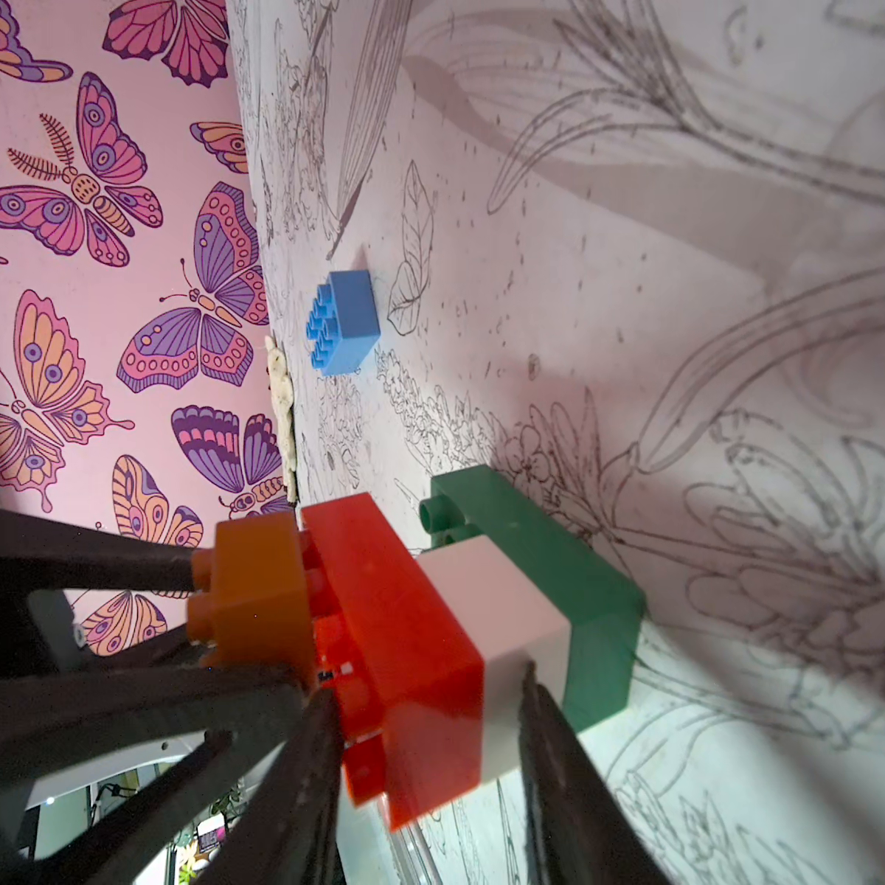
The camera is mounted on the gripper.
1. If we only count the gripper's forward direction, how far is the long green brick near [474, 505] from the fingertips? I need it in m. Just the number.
0.050
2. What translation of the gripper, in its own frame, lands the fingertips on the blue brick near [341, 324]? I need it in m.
left 0.043; up 0.027; forward 0.165
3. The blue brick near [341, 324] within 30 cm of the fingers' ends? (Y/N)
Y
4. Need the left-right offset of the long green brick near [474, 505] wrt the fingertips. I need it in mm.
right 11
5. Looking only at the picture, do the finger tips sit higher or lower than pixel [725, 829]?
higher
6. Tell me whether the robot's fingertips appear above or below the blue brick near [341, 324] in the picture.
below
